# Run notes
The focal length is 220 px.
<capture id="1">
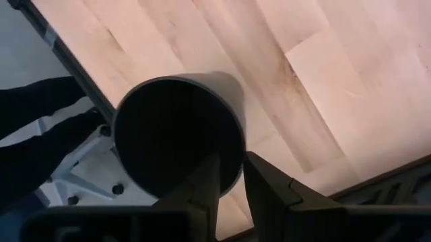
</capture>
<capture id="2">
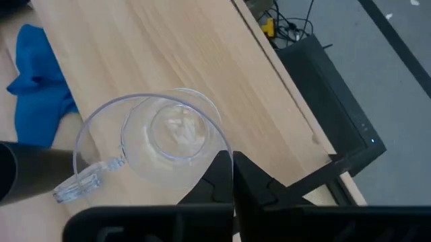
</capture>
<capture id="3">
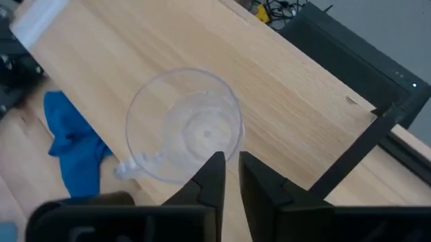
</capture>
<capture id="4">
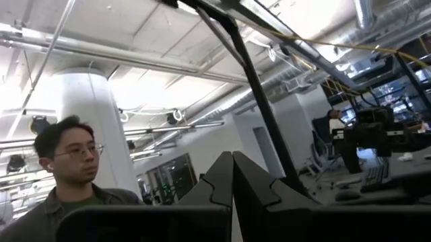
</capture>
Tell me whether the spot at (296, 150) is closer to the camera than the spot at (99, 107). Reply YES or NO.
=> NO.
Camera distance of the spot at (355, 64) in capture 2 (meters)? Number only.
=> 1.305
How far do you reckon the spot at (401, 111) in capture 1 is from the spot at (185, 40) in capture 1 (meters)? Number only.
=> 0.223
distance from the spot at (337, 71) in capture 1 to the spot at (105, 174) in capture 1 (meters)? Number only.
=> 1.287
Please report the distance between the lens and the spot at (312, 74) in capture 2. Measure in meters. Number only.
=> 0.740
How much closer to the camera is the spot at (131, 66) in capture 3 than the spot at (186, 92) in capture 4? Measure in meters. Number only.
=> 4.317
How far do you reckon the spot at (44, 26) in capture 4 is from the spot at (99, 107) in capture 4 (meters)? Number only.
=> 0.991
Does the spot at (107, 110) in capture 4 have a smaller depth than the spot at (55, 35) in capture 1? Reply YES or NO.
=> NO.
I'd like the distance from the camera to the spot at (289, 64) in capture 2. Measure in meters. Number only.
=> 0.748
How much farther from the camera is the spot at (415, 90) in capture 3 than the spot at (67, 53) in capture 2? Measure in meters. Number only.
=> 0.393
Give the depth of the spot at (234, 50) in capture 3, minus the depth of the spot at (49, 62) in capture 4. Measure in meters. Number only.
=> -2.237
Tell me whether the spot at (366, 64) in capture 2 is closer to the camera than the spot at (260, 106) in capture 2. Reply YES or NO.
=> NO.
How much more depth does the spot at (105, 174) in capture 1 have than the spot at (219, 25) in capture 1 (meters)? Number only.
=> 1.001
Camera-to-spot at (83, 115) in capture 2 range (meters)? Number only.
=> 0.224
